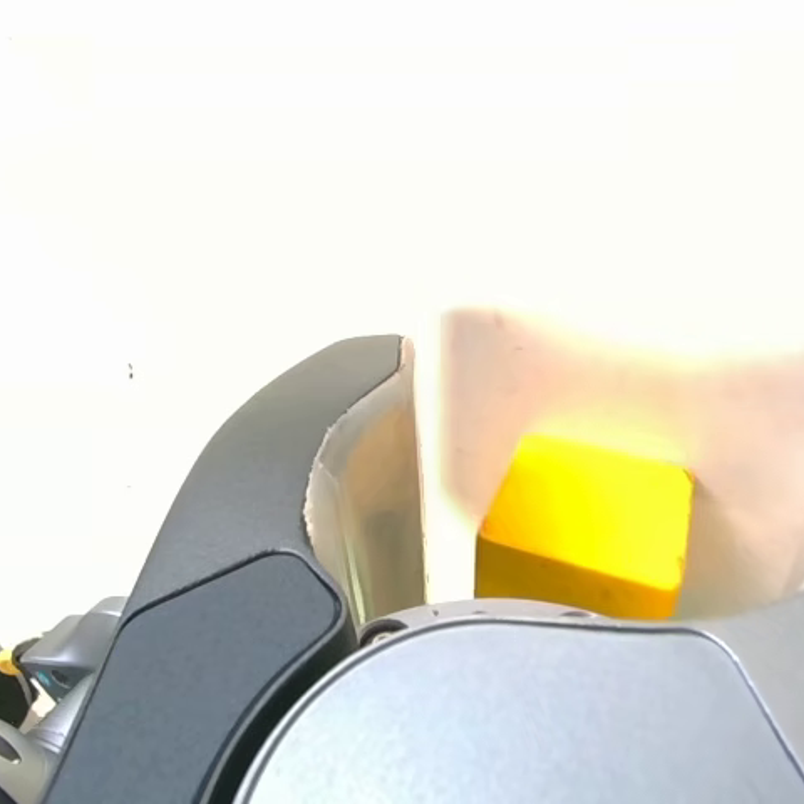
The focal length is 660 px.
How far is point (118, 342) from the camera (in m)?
0.211
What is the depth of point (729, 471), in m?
0.145
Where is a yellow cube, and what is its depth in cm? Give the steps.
Position in the image: (588, 523)
Edges: (490, 512), (687, 542)
Size in pixels = √((687 - 490)² + (542 - 512)²) = 199 px
Physical size ≈ 4.0 cm
Distance from the camera = focal length × physical size / size in pixels = 660 × 4.0 / 199 = 13.3 cm
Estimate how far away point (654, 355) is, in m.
0.139
